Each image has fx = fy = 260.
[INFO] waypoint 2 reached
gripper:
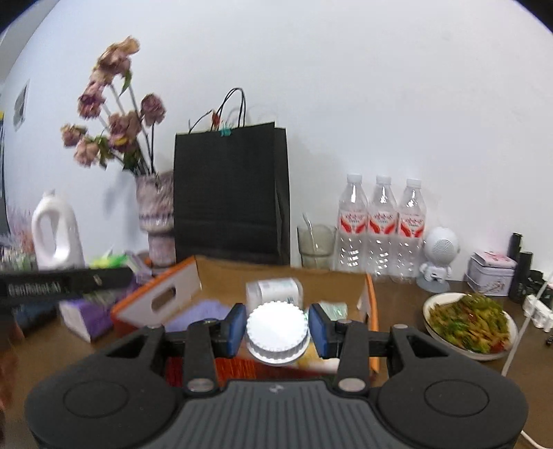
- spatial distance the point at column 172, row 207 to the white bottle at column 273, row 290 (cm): 37.9
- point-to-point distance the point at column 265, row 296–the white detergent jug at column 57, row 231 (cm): 47.2
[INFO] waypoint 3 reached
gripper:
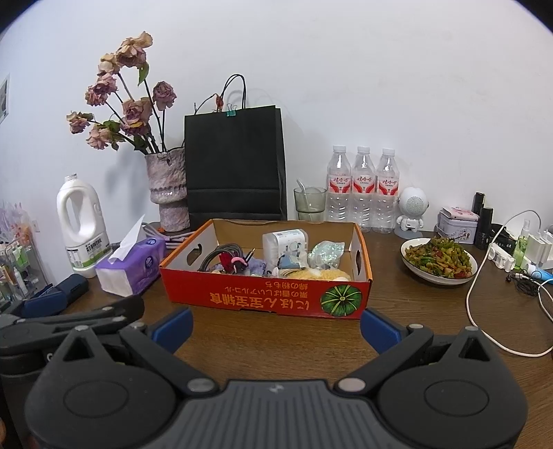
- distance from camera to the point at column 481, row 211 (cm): 52.9
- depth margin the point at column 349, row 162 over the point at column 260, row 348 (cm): 30.9
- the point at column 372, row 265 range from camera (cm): 50.9
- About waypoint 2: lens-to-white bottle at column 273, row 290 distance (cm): 37.7
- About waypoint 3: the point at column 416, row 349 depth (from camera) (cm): 7.0
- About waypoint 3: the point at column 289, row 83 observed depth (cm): 58.3
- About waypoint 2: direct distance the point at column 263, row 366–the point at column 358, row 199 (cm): 39.5
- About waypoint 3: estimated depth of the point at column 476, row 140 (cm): 52.0
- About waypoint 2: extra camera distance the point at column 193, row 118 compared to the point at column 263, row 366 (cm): 37.8
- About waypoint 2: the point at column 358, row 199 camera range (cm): 50.6
